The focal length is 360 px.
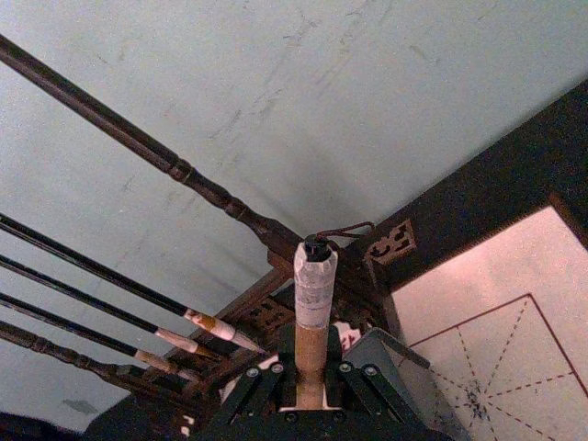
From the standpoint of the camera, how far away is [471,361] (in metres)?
0.23

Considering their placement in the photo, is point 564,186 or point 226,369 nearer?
point 564,186

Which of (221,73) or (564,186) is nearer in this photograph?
(564,186)

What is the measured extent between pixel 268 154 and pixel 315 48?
0.10 m

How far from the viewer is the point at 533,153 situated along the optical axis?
278mm

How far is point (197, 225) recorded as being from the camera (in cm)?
40.0

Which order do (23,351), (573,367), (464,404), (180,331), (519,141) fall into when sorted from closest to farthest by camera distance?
(573,367) → (464,404) → (519,141) → (180,331) → (23,351)

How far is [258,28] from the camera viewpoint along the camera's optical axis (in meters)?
0.27

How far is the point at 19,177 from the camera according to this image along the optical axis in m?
0.36

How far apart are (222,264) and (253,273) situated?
0.04 meters

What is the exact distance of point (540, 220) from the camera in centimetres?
24.0

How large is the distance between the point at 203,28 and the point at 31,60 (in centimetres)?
12.6

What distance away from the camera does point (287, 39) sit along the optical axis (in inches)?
10.64

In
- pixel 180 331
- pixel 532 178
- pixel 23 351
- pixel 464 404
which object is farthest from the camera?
pixel 23 351

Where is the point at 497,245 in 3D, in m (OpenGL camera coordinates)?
(0.146, -0.018, -0.256)

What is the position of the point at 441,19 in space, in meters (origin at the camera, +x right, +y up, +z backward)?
(0.108, 0.145, -0.258)

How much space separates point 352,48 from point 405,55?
0.136 ft

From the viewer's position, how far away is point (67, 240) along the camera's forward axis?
421mm

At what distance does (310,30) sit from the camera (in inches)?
10.46

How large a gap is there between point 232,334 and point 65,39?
263 millimetres

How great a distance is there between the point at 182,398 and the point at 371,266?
24.6 centimetres

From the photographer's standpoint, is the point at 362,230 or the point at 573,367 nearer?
the point at 573,367

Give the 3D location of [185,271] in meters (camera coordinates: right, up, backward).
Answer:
(-0.134, -0.063, -0.453)
